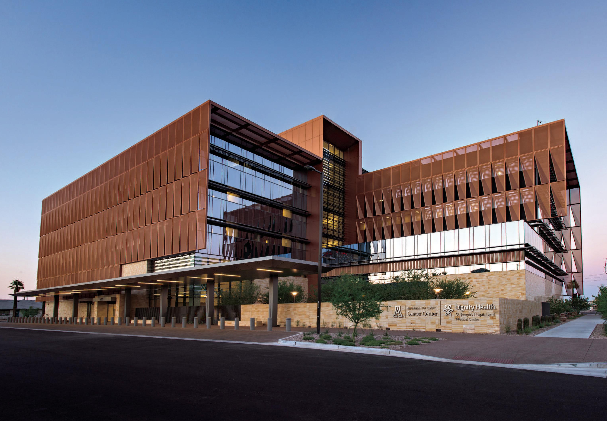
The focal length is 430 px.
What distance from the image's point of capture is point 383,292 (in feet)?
110

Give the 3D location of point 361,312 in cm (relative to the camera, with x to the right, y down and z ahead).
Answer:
(303, 529, 2216)

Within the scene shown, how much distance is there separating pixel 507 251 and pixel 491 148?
12.3 metres

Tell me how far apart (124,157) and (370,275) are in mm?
37725

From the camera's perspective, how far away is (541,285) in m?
50.9

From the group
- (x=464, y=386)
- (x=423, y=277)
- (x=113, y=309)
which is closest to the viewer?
(x=464, y=386)

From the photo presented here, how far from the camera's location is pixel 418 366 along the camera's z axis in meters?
13.7

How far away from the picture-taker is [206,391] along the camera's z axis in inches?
373

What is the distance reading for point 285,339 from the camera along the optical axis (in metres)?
23.4

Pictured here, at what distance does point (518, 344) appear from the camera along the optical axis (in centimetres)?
1907

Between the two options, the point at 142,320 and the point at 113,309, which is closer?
the point at 142,320

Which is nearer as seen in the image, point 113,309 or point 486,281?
point 486,281

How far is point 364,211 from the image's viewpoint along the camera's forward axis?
61.6 meters

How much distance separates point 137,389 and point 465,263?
44.8m

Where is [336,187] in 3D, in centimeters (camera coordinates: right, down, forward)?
(507, -349, 6519)

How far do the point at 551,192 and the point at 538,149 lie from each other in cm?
484

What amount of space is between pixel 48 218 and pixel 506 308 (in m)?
79.3

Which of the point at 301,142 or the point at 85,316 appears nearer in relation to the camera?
the point at 301,142

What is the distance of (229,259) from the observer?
156 ft

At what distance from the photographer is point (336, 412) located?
758 centimetres

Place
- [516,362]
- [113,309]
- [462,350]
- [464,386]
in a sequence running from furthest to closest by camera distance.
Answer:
[113,309]
[462,350]
[516,362]
[464,386]

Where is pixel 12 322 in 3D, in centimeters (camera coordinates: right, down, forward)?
(-5141, 1972, 7555)

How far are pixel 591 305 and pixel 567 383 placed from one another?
73.4 meters
